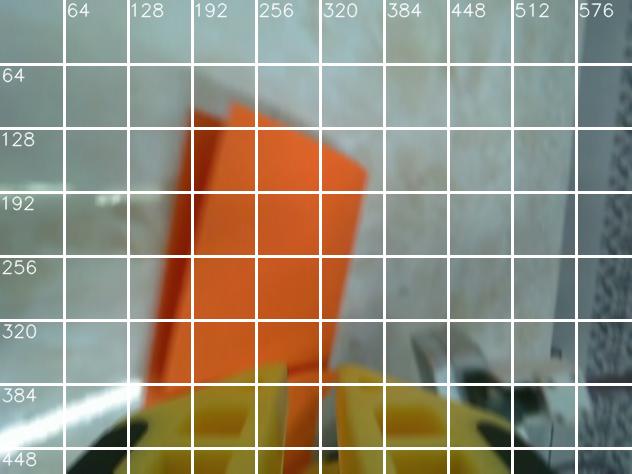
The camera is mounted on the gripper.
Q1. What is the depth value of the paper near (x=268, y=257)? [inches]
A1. 6.1

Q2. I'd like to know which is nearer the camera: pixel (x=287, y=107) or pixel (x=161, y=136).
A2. pixel (x=161, y=136)

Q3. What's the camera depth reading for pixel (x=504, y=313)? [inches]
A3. 15.9

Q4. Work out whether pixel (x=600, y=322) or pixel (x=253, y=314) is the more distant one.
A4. pixel (x=600, y=322)

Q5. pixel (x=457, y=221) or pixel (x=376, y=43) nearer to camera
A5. pixel (x=376, y=43)

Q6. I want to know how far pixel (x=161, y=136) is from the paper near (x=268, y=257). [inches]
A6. 2.3

